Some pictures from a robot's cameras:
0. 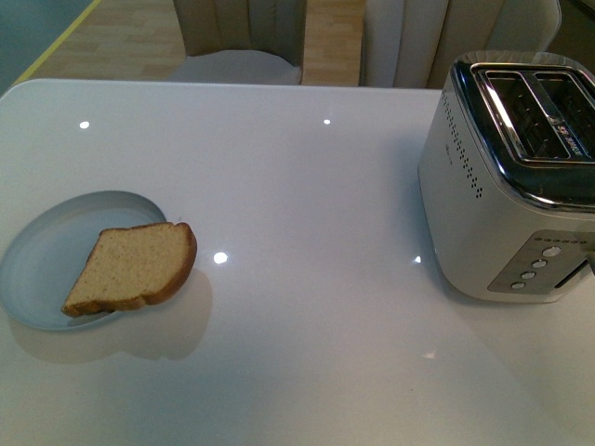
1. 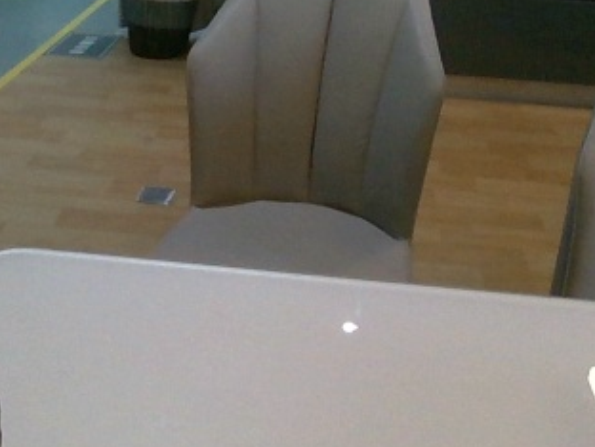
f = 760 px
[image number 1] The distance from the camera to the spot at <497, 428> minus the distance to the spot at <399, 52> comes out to -21 inches.
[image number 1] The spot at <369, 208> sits 51 inches from the camera.
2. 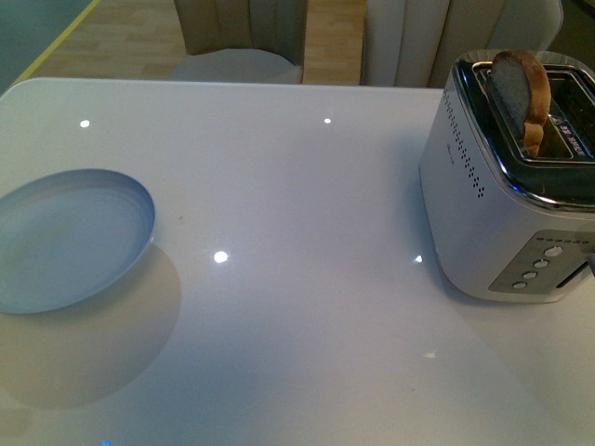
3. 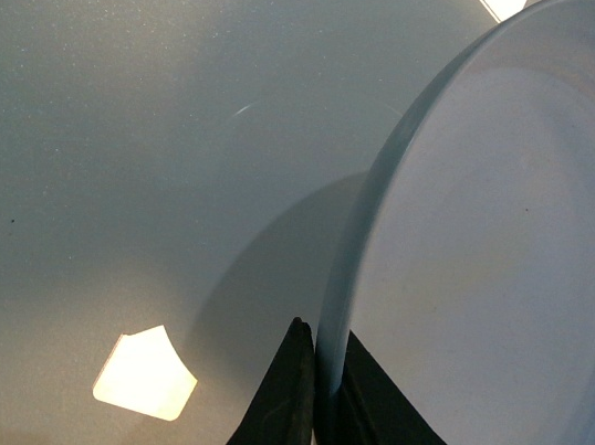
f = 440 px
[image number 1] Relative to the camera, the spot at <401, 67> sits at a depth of 46 inches.
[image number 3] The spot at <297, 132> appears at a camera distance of 6 inches.
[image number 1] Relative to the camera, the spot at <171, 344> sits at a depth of 27 inches.
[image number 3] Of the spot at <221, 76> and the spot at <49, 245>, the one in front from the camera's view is the spot at <49, 245>.
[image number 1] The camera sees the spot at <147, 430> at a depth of 23 inches.
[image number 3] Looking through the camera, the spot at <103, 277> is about 5 inches away.
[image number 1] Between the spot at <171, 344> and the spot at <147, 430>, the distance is 5 inches.
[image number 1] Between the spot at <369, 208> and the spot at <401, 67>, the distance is 10 inches.
